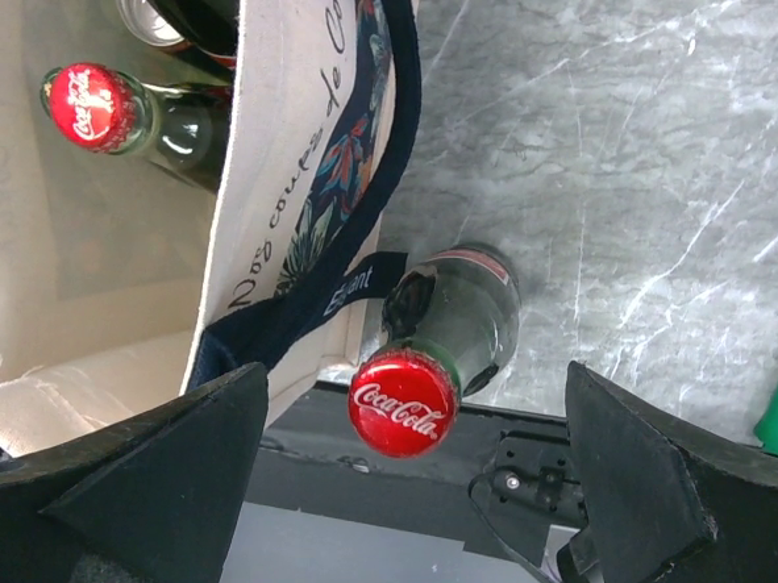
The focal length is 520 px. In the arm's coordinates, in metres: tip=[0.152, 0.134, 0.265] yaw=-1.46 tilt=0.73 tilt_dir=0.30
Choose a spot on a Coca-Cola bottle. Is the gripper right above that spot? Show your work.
Coca-Cola bottle: at (452, 312)
Spot straight below the gripper: (412, 377)
Gap right in the picture ≈ 0.005 m
Gap up in the picture ≈ 0.012 m
Picture right, in the arm's axes = (cos(yaw), sin(yaw)) = (cos(-1.46), sin(-1.46)) = (0.111, -0.994)
Picture up, in the arm's axes = (-sin(yaw), cos(yaw)) = (0.994, 0.111)
Move = gap right * picture right + gap up * picture up = 0.005 * (0.111, -0.994) + 0.012 * (0.994, 0.111) = (0.012, -0.004) m
New position = tip + move = (0.152, 0.134) + (0.012, -0.004) = (0.164, 0.130) m
Distance to move = sqrt(0.012^2 + (-0.004)^2) = 0.013 m
Lined up (within 0.02 m)? 0.013 < 0.02, so yes
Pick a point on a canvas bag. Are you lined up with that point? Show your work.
Canvas bag: at (103, 334)
Spot straight below the gripper: (412, 377)
Gap right in the picture ≈ -0.224 m
Gap up in the picture ≈ -0.021 m (measured in the arm's xy plane; from this camera angle, the point appears above the landing spot)
Picture right, in the arm's axes = (cos(yaw), sin(yaw)) = (cos(-1.46), sin(-1.46)) = (0.111, -0.994)
Picture up, in the arm's axes = (-sin(yaw), cos(yaw)) = (0.994, 0.111)
Move = gap right * picture right + gap up * picture up = -0.224 * (0.111, -0.994) + (-0.021) * (0.994, 0.111) = (-0.046, 0.220) m
New position = tip + move = (0.152, 0.134) + (-0.046, 0.220) = (0.106, 0.354) m
Distance to move = sqrt((-0.046)^2 + 0.220^2) = 0.225 m
Lined up (within 0.02 m)? 0.225 >= 0.02, so no
